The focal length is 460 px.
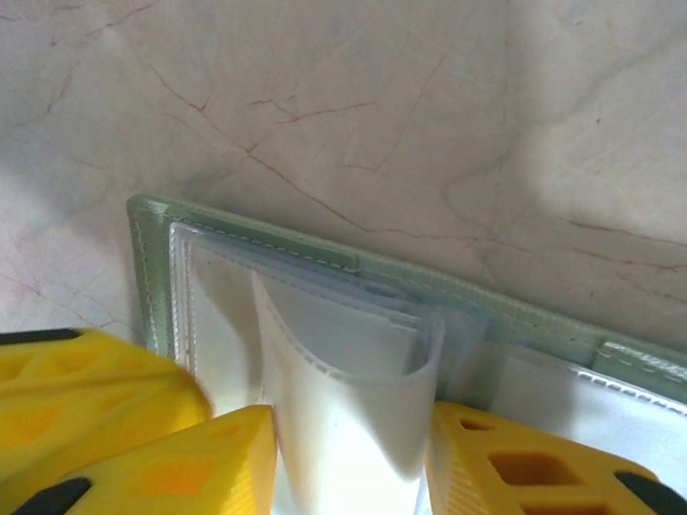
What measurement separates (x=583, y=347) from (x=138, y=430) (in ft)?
0.26

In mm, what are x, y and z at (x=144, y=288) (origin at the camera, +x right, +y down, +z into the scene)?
(-57, 9, 130)

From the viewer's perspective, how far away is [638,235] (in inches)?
2.70

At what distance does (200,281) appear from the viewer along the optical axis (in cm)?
11.0

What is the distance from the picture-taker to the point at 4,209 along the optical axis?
153 millimetres

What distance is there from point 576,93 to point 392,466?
73 mm

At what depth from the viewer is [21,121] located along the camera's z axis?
0.13m

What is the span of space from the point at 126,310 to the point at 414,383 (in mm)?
97

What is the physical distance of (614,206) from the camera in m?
0.07

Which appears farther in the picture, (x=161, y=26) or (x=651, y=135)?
(x=161, y=26)

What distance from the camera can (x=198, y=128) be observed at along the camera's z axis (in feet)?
0.33

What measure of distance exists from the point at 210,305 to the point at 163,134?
0.04m

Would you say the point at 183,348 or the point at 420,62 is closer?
the point at 420,62

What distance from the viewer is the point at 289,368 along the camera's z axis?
3.60 inches

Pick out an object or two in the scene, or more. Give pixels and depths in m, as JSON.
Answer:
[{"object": "card holder", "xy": [324, 249], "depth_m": 0.092}]

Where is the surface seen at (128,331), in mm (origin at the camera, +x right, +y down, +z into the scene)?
(-67, 23, 142)

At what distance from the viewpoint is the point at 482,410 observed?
87mm

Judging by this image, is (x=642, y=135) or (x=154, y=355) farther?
(x=154, y=355)
